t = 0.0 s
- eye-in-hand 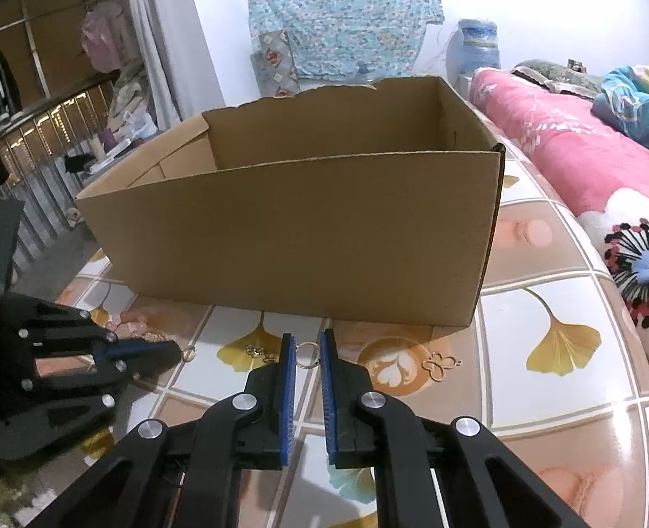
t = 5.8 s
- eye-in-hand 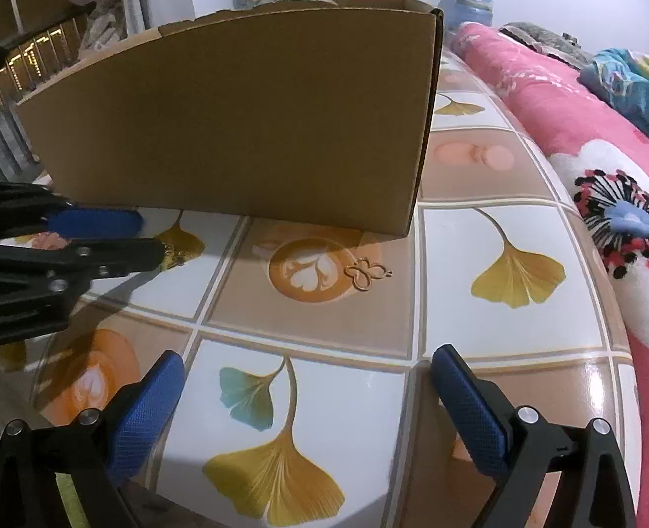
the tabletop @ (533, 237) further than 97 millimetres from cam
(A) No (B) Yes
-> B
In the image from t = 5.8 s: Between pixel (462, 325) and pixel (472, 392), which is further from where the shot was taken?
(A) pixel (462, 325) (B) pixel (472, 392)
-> A
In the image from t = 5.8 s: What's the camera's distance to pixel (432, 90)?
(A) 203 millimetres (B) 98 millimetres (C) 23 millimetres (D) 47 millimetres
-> B
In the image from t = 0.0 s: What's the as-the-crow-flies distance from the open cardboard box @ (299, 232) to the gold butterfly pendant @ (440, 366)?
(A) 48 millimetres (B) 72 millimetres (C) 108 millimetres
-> C
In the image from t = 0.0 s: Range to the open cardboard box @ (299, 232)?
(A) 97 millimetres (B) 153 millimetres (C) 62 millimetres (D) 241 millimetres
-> B
